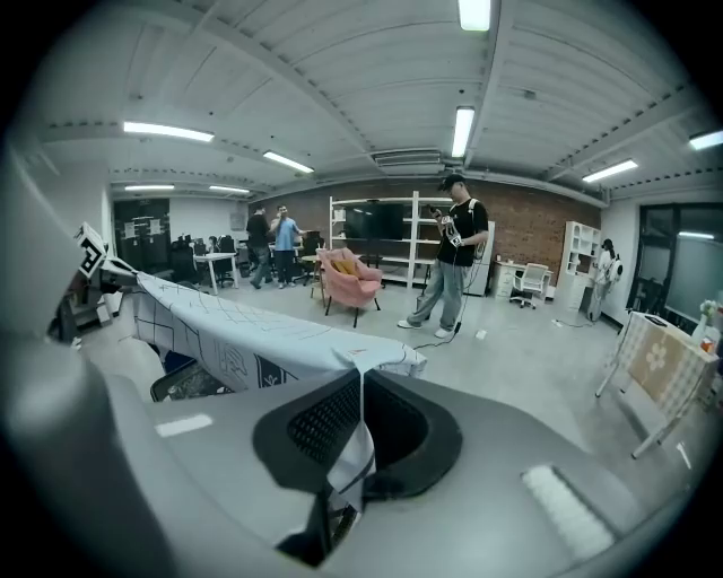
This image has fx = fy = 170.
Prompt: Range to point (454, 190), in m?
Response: ~1.33 meters

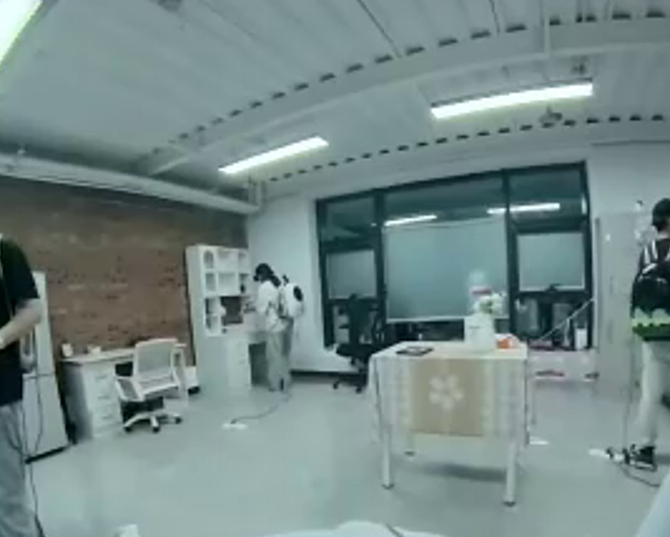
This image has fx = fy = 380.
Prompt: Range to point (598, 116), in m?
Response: ~3.37 meters

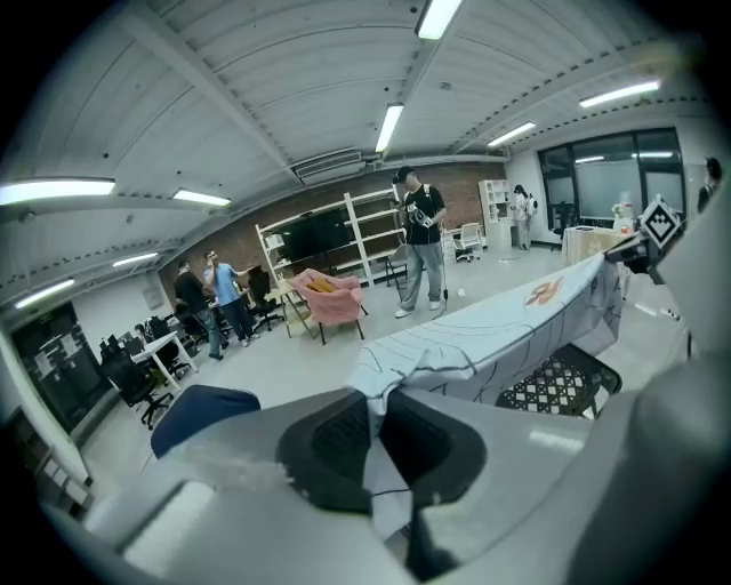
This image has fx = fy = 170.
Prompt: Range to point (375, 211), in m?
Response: ~3.63 meters

